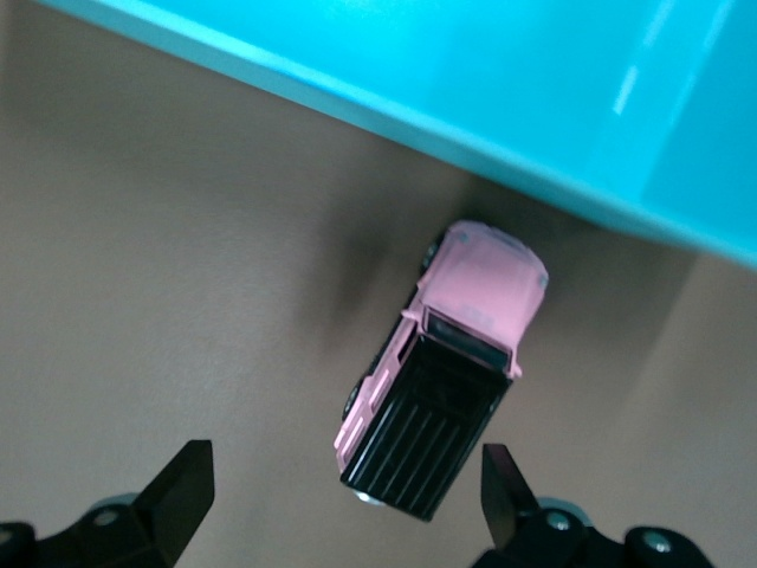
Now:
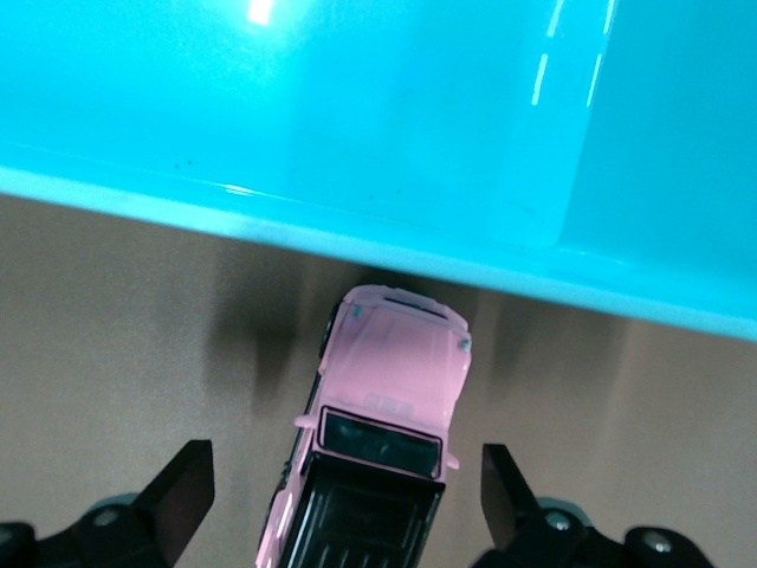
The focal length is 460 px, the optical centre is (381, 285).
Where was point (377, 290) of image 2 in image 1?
[479, 225]
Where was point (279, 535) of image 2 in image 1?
[372, 401]
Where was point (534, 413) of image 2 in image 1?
[581, 357]
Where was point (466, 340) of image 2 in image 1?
[544, 278]
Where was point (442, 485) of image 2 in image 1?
[509, 382]
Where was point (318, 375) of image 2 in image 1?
[416, 289]
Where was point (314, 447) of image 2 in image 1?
[418, 331]
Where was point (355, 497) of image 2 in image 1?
[443, 375]
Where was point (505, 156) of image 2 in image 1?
[599, 139]
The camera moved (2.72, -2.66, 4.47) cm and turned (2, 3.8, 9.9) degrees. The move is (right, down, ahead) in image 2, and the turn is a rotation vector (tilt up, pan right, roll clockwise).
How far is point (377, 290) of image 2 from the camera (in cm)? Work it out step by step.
Same point in image 1: (479, 225)
Lens distortion: small
Corrected for the turn = (479, 225) rotated by (-2, -3.8, -9.9) degrees = (437, 229)
Shift in y = 229 - 290 = -61 px
Pixels from centre = 229 - 285 = -56 px
Depth = (focal length * move down - pixels from centre * move ahead) / shift = (460 * (-2.66) - (-56) * 4.47) / (-61) = (-1223.6 - (-250.32)) / (-61) = -973.28 / (-61) = 16.0 cm
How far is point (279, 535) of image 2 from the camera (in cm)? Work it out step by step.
Same point in image 1: (372, 401)
Lens distortion: small
Corrected for the turn = (372, 401) rotated by (-2, -3.8, -9.9) degrees = (363, 421)
Shift in y = 421 - 535 = -114 px
Pixels from centre = 421 - 285 = 136 px
Depth = (focal length * move down - pixels from centre * move ahead) / shift = (460 * (-2.66) - 136 * 4.47) / (-114) = (-1223.6 - 607.92) / (-114) = -1831.52 / (-114) = 16.1 cm
